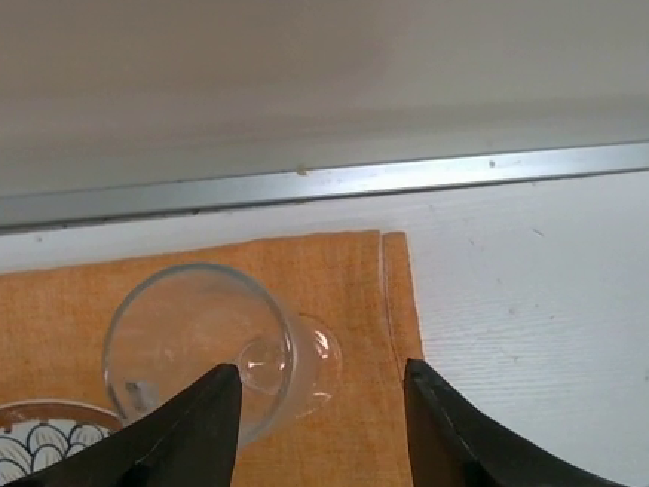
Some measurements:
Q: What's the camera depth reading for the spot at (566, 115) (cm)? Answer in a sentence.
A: The camera sees the spot at (566, 115) at a depth of 37.9 centimeters.
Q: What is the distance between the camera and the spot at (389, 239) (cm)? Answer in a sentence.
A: Relative to the camera, the spot at (389, 239) sits at a depth of 36.5 centimeters.
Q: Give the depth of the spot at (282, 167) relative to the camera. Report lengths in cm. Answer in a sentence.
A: The camera's distance to the spot at (282, 167) comes out to 41.1 centimeters.
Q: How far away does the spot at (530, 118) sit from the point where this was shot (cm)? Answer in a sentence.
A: The estimated depth of the spot at (530, 118) from the camera is 38.0 centimeters.
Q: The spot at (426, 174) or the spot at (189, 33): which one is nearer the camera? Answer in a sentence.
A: For the spot at (426, 174) versus the spot at (189, 33), closer to the camera is the spot at (189, 33).
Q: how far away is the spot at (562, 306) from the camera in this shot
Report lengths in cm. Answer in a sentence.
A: From the lens, the spot at (562, 306) is about 38.1 centimeters away.
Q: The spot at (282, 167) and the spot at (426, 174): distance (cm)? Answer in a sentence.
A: From the spot at (282, 167) to the spot at (426, 174) it is 9.9 centimeters.
